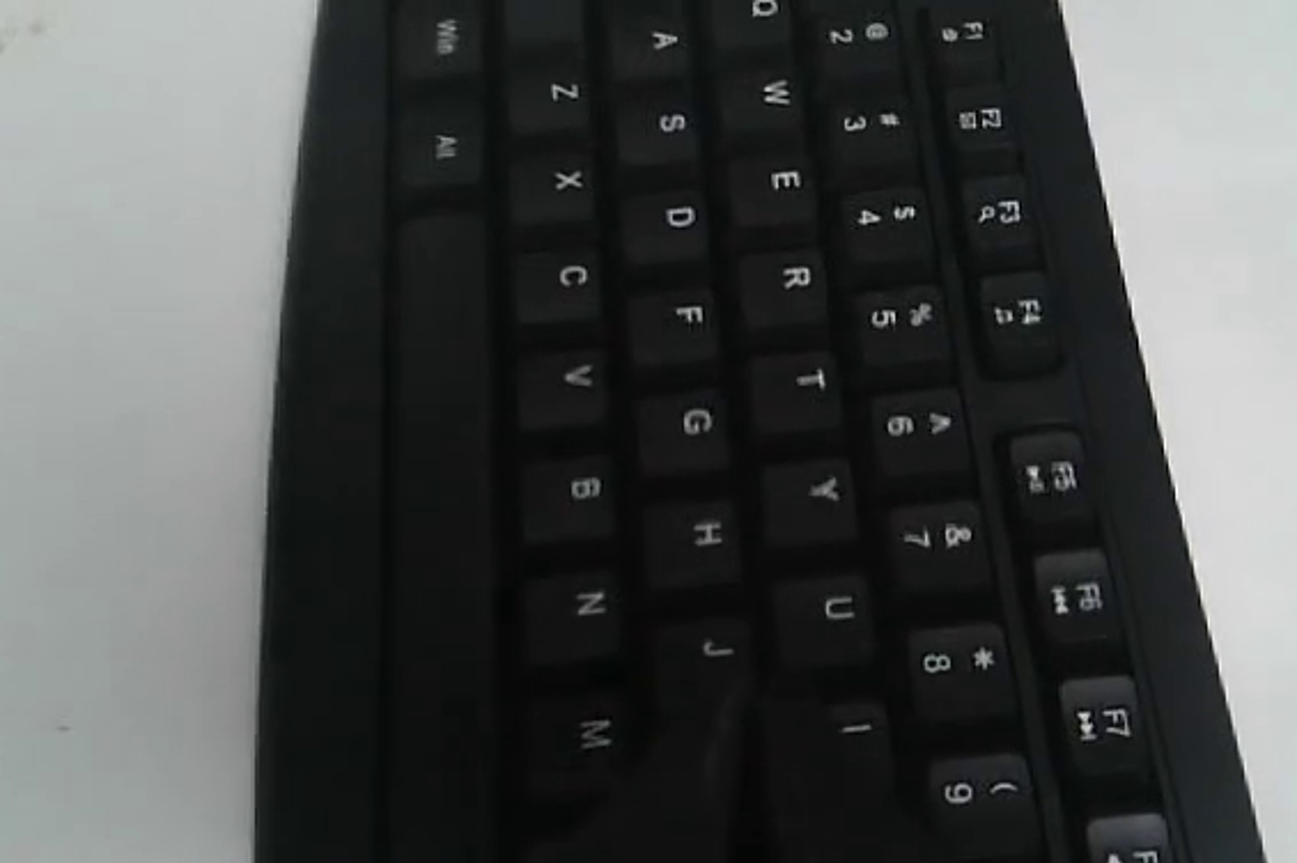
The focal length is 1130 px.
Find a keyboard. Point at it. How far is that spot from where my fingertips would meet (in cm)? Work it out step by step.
Where the fingertips would meet: at (747, 824), depth ≈ 12.0 cm
Keyboard: at (692, 345), depth ≈ 18.3 cm
Ahead = object depth - fingertip depth = 18.3 - 12.0 = 6.3 cm
Right of the fingertips ≈ -0.8 cm
Down from the fingertips ≈ -6.0 cm
Total distance = √(ahead² + right² + down²) = √(6.3² + (-0.8)² + (-6.0)²) = 8.7 cm
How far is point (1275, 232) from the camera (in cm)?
20.5
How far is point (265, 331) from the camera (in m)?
0.20
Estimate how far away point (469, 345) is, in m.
0.18
